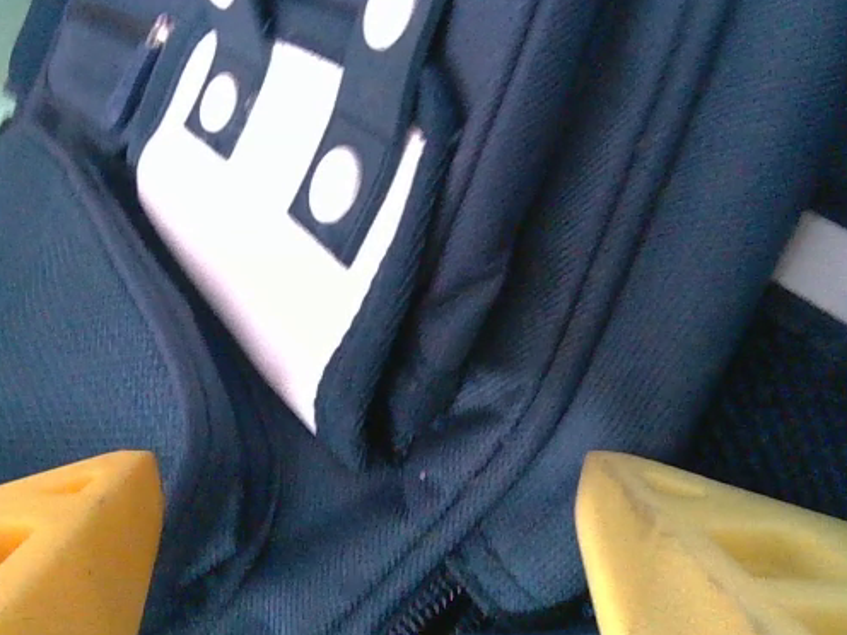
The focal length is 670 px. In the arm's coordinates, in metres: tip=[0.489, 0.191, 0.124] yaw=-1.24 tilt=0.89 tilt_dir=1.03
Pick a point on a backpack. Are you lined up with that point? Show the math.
Backpack: at (388, 197)
Going straight down, the gripper lands at: (464, 466)
Error right in the image: about -0.010 m
Error up in the image: about 0.047 m
Image right, in the arm's axes = (cos(yaw), sin(yaw)) = (cos(-1.24), sin(-1.24)) = (0.325, -0.946)
Image up, in the arm's axes = (-sin(yaw), cos(yaw)) = (0.946, 0.325)
Move = error right * image right + error up * image up = -0.010 * (0.325, -0.946) + 0.047 * (0.946, 0.325) = (0.041, 0.025) m
New position = tip + move = (0.489, 0.191) + (0.041, 0.025) = (0.530, 0.216) m
Distance to move = sqrt(0.041^2 + 0.025^2) = 0.048 m
Lined up (within 0.02 m)? 0.048 >= 0.02, so no
